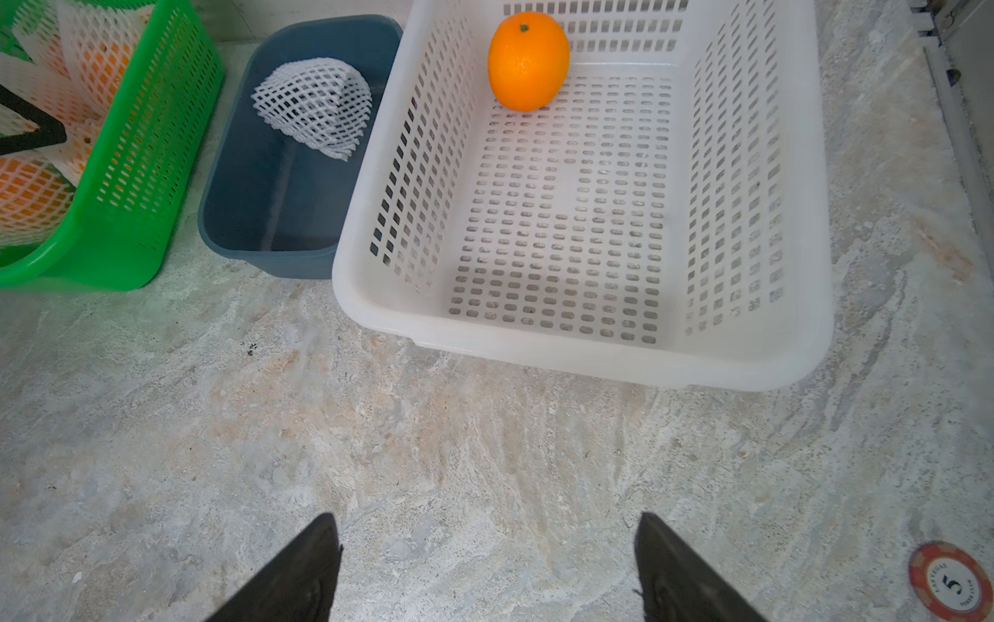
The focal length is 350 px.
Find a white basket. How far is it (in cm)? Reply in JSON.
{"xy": [602, 236], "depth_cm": 30.2}
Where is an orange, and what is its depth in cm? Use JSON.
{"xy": [529, 46], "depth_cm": 30.4}
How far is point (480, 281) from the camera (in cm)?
31.1
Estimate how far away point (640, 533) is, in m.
0.093
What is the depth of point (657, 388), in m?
0.268
